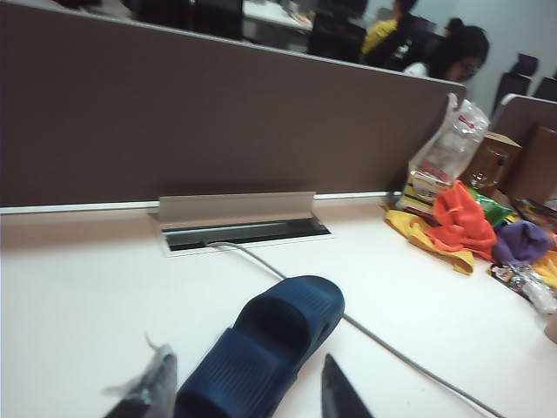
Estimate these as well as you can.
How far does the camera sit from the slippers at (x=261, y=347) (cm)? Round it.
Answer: Approx. 49 cm.
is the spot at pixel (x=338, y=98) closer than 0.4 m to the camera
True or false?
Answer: False.
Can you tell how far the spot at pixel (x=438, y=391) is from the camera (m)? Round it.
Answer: Approx. 0.61 m.
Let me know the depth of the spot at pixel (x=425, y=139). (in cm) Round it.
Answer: Approx. 105 cm.
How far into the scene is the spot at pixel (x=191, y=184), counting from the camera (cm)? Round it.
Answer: Approx. 80 cm.
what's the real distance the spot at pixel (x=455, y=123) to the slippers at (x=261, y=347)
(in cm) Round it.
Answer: Approx. 81 cm.
